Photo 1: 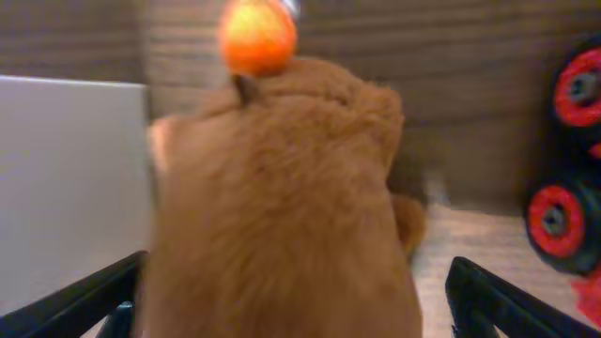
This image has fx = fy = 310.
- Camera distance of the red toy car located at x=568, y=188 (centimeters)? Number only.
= 9.4
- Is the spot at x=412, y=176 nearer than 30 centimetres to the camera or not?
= Yes.
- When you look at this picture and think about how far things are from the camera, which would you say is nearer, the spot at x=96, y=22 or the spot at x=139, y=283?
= spot at x=139, y=283
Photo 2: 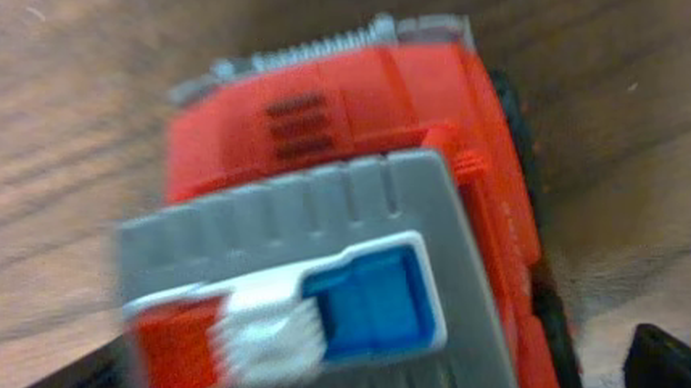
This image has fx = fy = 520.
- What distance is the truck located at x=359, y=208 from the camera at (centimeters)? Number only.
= 6.2
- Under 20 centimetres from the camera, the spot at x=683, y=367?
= Yes.
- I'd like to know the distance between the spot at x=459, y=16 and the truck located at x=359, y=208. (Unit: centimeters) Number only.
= 6.5
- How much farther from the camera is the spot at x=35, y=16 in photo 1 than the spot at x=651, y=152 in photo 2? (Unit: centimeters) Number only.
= 2.3
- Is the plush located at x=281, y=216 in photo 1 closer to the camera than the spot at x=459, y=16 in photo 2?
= Yes.
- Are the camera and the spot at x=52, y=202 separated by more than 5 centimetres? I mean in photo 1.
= Yes.
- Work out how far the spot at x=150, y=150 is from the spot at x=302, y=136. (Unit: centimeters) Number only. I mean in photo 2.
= 6.4
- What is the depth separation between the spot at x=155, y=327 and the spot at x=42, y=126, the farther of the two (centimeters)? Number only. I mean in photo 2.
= 6.3
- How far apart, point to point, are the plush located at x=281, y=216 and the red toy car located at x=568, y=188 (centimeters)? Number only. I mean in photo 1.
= 8.9
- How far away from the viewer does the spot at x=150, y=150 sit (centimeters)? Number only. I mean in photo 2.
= 12.5
